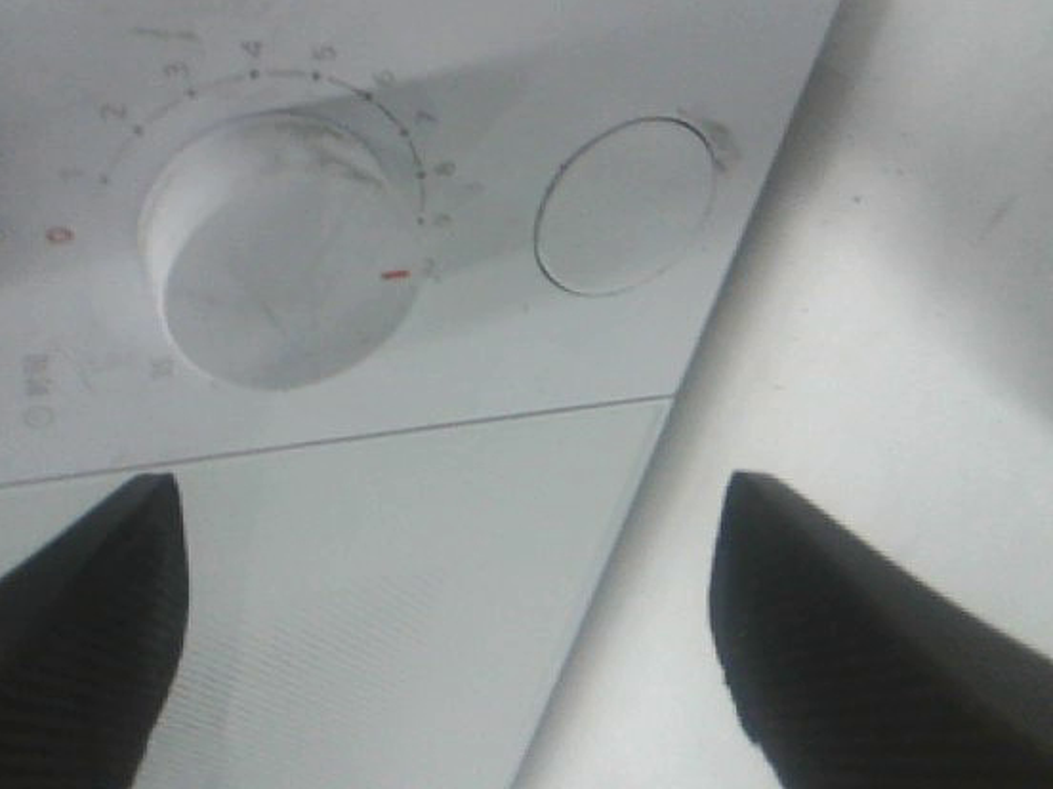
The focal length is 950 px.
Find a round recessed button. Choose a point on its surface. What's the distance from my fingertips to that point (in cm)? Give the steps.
Where the fingertips would meet: pixel (444, 542), depth ~ 12.0 cm
Round recessed button: pixel (626, 202), depth ~ 16.3 cm
Forward = object depth - fingertip depth = 16.3 - 12.0 = 4.3 cm
Right of the fingertips ~ 3.1 cm
Down from the fingertips ~ -4.7 cm
Straight-line distance = sqrt(forward**2 + right**2 + down**2) = sqrt(4.3**2 + 3.1**2 + (-4.7)**2) = 7.1 cm
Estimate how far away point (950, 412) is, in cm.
16.0
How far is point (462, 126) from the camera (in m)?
0.142
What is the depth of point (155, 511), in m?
0.106
